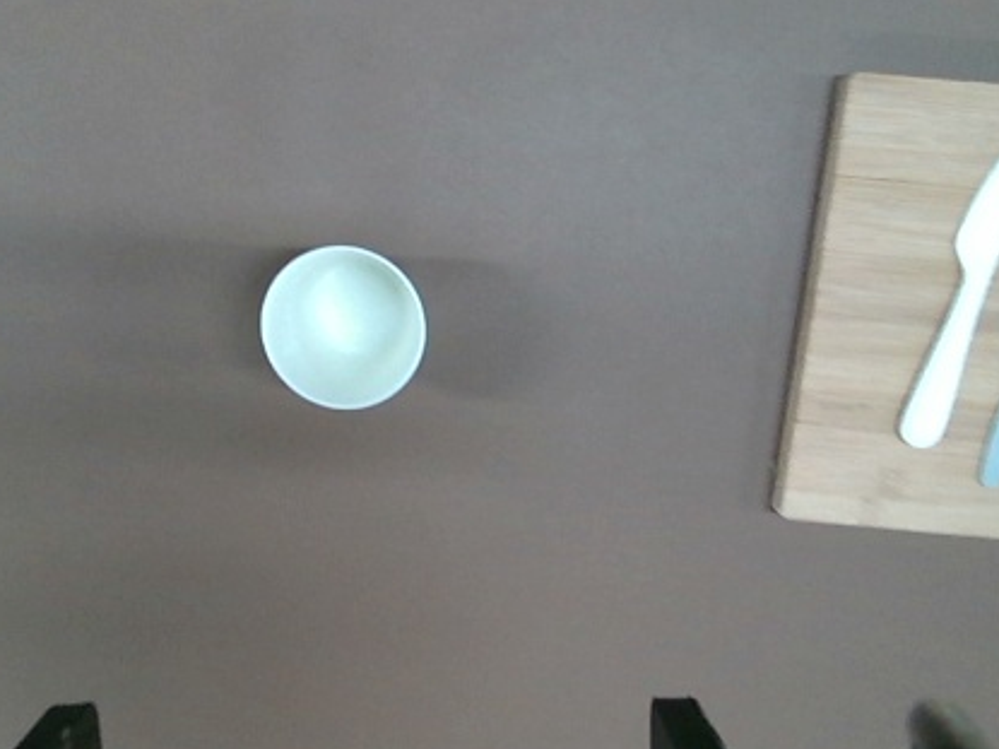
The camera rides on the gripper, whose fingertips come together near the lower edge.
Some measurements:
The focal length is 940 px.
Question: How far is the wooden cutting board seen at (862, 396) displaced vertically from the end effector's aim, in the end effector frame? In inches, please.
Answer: 0.4 inches up.

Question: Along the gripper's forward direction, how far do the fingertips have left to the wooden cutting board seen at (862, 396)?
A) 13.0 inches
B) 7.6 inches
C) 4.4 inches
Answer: A) 13.0 inches

